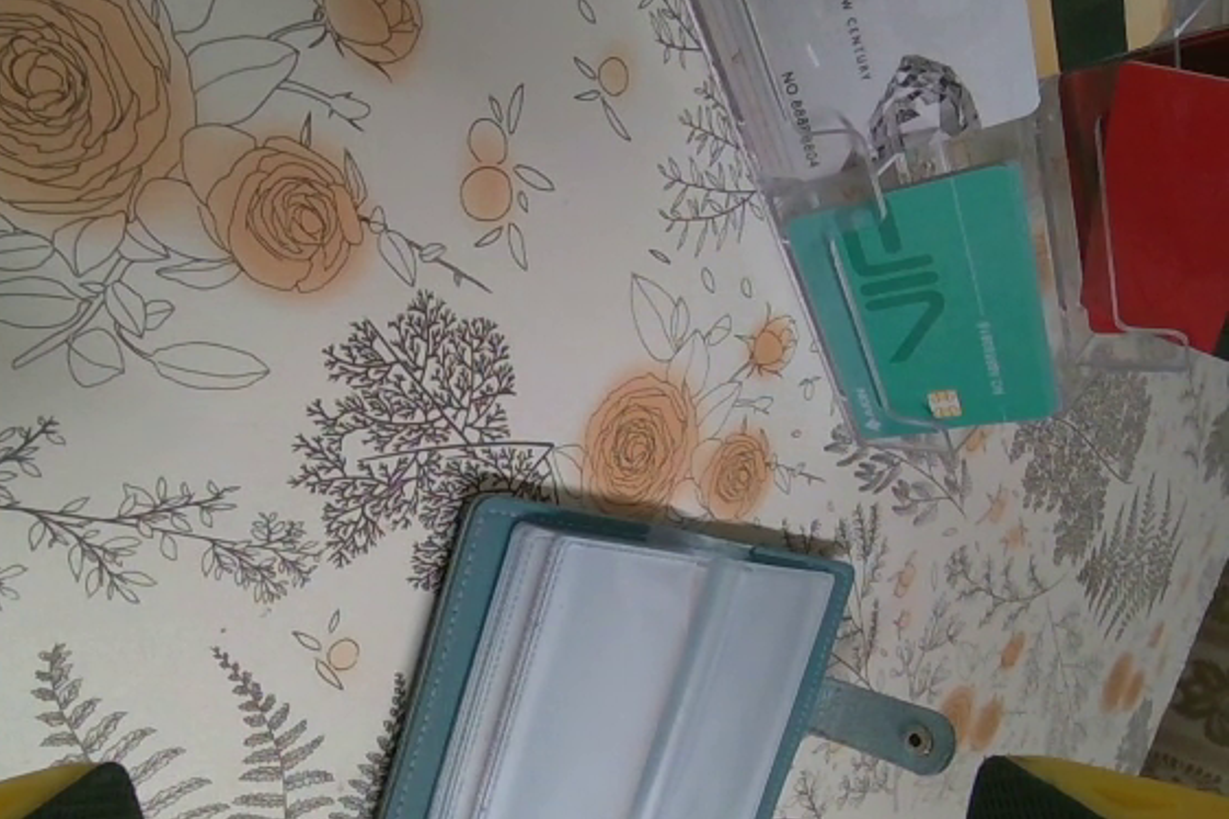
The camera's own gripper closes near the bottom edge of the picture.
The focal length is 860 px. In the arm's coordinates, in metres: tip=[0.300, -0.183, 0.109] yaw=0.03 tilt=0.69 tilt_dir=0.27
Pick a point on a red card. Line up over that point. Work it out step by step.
Red card: at (1164, 147)
Spot straight below the gripper: (243, 557)
Error right in the image ≈ 0.199 m
Error up in the image ≈ 0.075 m
Image right, in the arm's axes = (cos(yaw), sin(yaw)) = (cos(0.03), sin(0.03)) = (1.000, 0.030)
Image up, in the arm's axes = (-sin(yaw), cos(yaw)) = (-0.030, 1.000)
Move = error right * image right + error up * image up = 0.199 * (1.000, 0.030) + 0.075 * (-0.030, 1.000) = (0.197, 0.081) m
Goal = tip + move = (0.300, -0.183) + (0.197, 0.081) = (0.497, -0.102) m
Length of the move = sqrt(0.197^2 + 0.081^2) = 0.213 m
Already lined up (within 0.02 m)? 0.213 >= 0.02, so no
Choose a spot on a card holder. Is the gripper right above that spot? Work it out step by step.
Card holder: at (618, 695)
Spot straight below the gripper: (243, 557)
Error right in the image ≈ 0.086 m
Error up in the image ≈ -0.057 m
Image right, in the arm's axes = (cos(yaw), sin(yaw)) = (cos(0.03), sin(0.03)) = (1.000, 0.030)
Image up, in the arm's axes = (-sin(yaw), cos(yaw)) = (-0.030, 1.000)
Move = error right * image right + error up * image up = 0.086 * (1.000, 0.030) + (-0.057) * (-0.030, 1.000) = (0.088, -0.054) m
Goal = tip + move = (0.300, -0.183) + (0.088, -0.054) = (0.388, -0.237) m
Length of the move = sqrt(0.088^2 + (-0.054)^2) = 0.103 m
Lined up (within 0.02 m)? 0.103 >= 0.02, so no
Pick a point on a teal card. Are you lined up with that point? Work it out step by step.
Teal card: at (938, 272)
Spot straight below the gripper: (243, 557)
Error right in the image ≈ 0.173 m
Error up in the image ≈ 0.047 m
Image right, in the arm's axes = (cos(yaw), sin(yaw)) = (cos(0.03), sin(0.03)) = (1.000, 0.030)
Image up, in the arm's axes = (-sin(yaw), cos(yaw)) = (-0.030, 1.000)
Move = error right * image right + error up * image up = 0.173 * (1.000, 0.030) + 0.047 * (-0.030, 1.000) = (0.172, 0.052) m
Goal = tip + move = (0.300, -0.183) + (0.172, 0.052) = (0.472, -0.131) m
Length of the move = sqrt(0.172^2 + 0.052^2) = 0.180 m
Lined up (within 0.02 m)? 0.180 >= 0.02, so no
